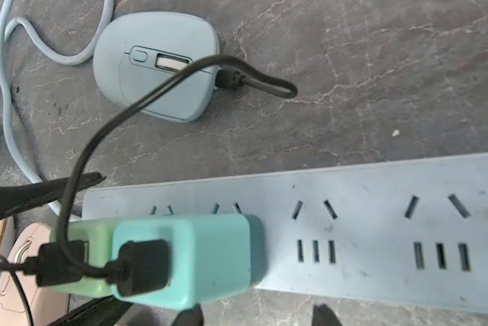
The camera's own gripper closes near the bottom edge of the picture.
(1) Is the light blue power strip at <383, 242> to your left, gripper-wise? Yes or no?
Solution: No.
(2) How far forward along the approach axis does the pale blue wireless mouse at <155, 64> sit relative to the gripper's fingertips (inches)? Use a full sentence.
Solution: The along-axis distance from the fingertips to the pale blue wireless mouse at <155, 64> works out to 4.8in.
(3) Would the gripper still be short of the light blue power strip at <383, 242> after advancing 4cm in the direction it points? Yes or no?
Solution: No.
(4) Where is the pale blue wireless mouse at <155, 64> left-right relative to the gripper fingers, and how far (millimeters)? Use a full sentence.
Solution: The left/right gap between the gripper fingers and the pale blue wireless mouse at <155, 64> measures 57mm left.
